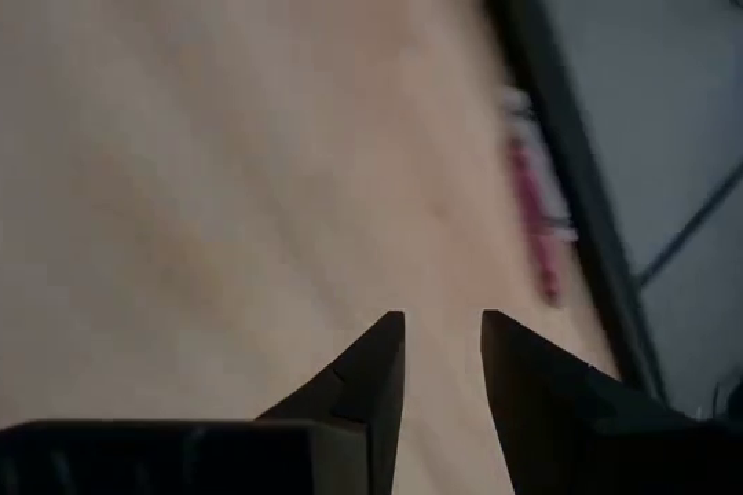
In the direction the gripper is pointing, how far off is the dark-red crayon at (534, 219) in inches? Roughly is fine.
5
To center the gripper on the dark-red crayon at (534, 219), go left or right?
right
